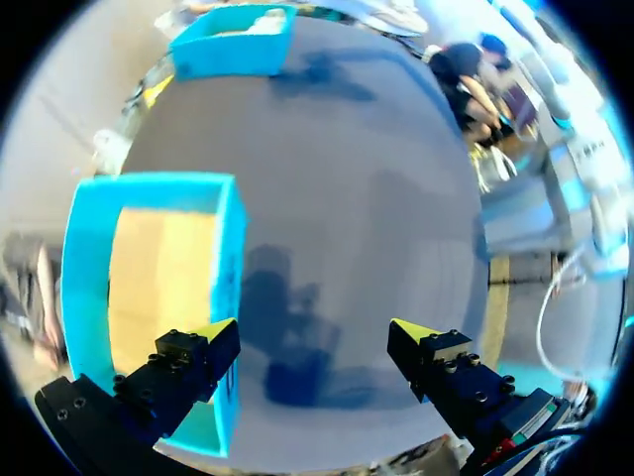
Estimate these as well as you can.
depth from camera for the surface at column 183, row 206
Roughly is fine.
About 292 mm from the camera.

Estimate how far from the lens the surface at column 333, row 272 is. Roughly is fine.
It's roughly 363 mm from the lens.

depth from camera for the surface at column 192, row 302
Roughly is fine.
300 mm or so.

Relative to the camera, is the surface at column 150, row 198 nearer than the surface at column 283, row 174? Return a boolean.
true

